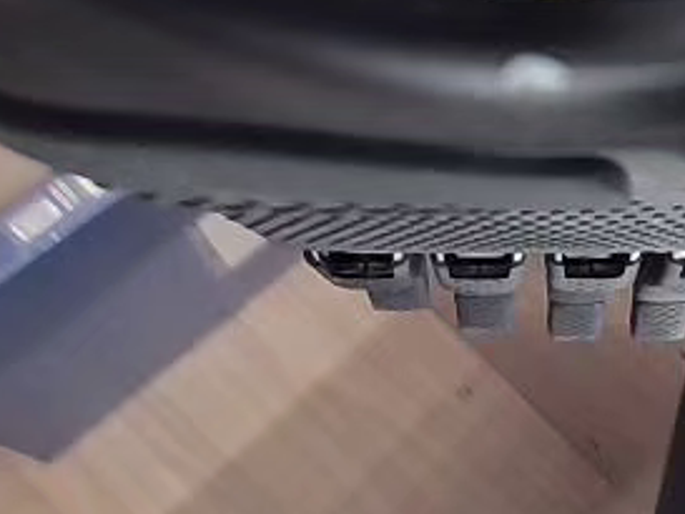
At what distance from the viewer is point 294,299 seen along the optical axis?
2.094ft

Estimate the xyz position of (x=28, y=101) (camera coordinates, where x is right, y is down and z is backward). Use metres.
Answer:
(-0.020, -0.010, -0.060)

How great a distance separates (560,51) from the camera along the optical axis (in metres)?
0.04

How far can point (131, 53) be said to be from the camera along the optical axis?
0.05m

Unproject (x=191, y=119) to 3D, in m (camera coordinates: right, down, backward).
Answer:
(-0.010, -0.009, -0.057)

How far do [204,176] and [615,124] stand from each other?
0.03 m

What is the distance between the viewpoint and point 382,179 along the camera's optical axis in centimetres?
6.1

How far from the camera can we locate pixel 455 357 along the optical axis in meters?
0.61

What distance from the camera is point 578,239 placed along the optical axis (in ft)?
0.33

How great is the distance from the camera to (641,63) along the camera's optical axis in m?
0.04

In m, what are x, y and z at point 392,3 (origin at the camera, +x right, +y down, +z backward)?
(0.003, -0.014, -0.047)

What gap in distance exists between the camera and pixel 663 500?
0.211ft

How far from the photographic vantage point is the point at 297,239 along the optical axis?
0.11m
